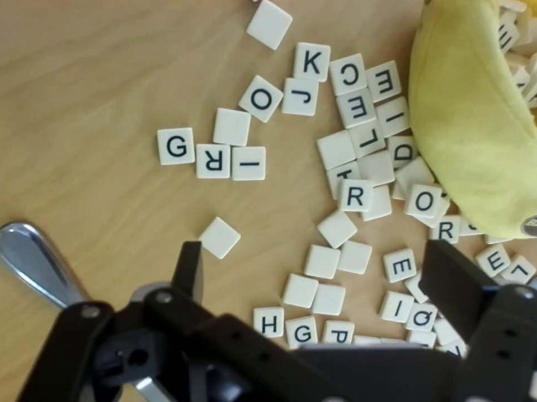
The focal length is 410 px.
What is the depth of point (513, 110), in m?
0.197
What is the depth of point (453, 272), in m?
0.138
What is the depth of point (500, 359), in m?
0.082
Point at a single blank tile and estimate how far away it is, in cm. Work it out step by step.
Location: (220, 238)
Edges: (208, 251), (229, 225)
Apparent size = √((229 − 208)² + (251 − 225)²) = 33 px
Real size ≈ 2.0 cm
Distance = focal length × real size ÷ apparent size = 410 × 2.0 ÷ 33 = 24.8 cm
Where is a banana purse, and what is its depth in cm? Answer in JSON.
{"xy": [459, 123], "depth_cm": 21.2}
